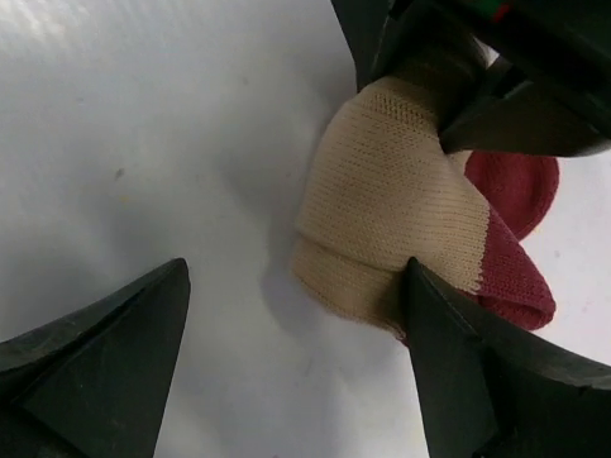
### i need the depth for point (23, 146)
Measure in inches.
5.3

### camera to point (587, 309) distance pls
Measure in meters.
0.248

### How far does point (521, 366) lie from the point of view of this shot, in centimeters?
7.4

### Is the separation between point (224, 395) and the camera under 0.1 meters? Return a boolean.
false

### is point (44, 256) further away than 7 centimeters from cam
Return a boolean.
true

